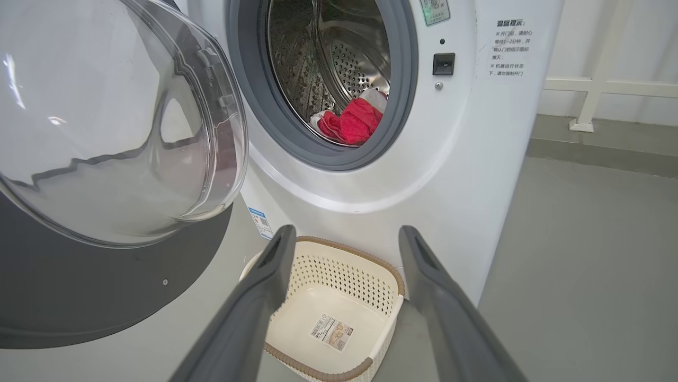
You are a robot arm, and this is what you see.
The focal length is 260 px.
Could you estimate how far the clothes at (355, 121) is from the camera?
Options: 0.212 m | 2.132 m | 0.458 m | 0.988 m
0.458 m
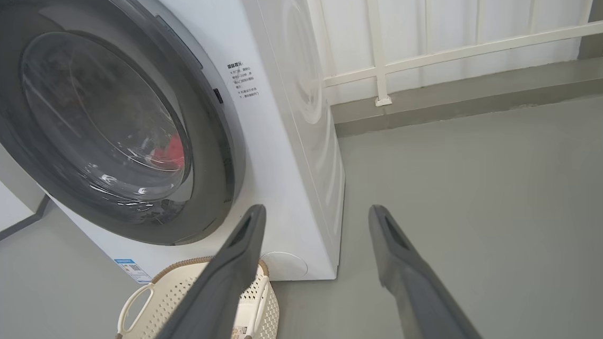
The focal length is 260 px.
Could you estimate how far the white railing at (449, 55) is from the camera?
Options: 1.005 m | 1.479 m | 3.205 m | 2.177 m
1.005 m
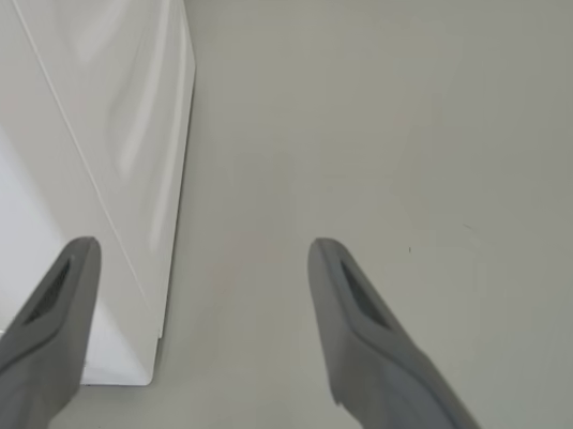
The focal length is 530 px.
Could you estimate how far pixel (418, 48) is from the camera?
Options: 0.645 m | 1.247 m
0.645 m
